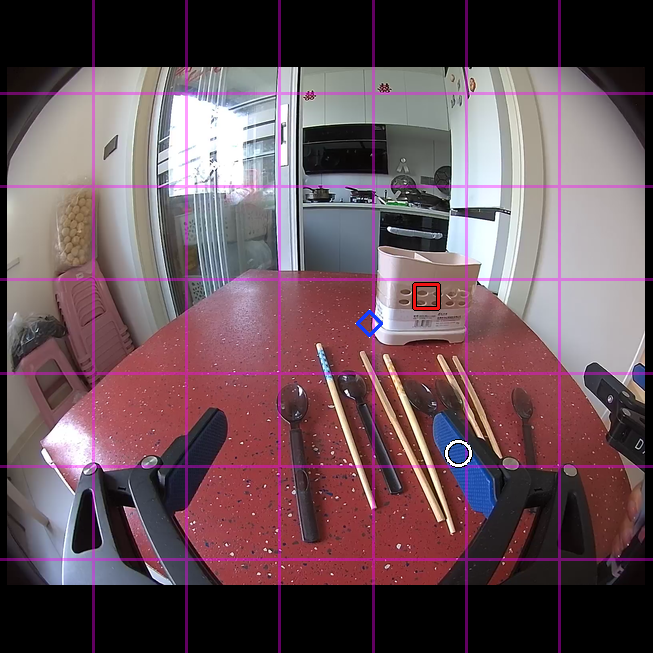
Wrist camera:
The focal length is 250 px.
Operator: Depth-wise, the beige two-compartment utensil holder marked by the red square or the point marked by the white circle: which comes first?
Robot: The point marked by the white circle
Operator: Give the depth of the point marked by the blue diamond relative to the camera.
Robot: 16 in
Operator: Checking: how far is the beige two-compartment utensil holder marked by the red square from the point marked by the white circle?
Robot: 11 in
